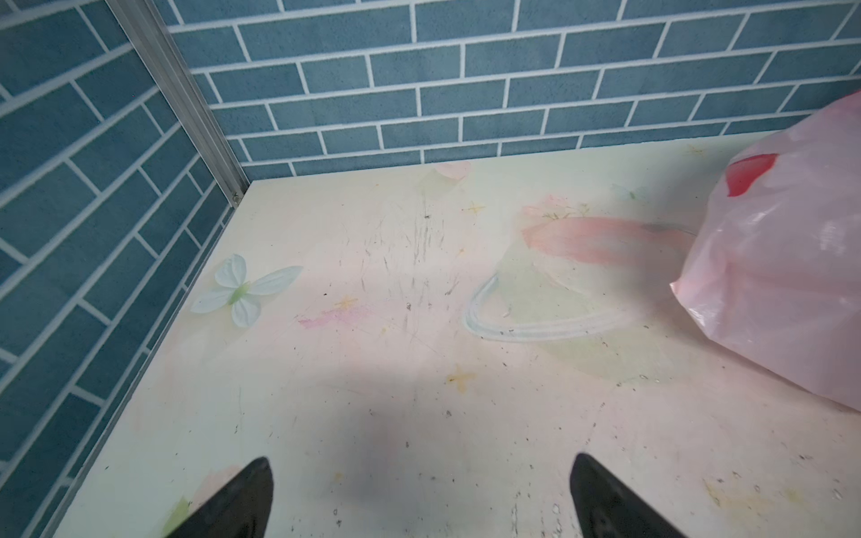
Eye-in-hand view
[request] to point at the plastic bag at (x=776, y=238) how must the gripper move in left right and up down
[inches] Answer in JSON. Use signs: + is right and up.
[reply] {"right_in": 8.9, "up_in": 1.1}
[request] How far to go forward till I'm level with the plastic bag, in inches? Answer in JSON.
[reply] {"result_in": 4.8}
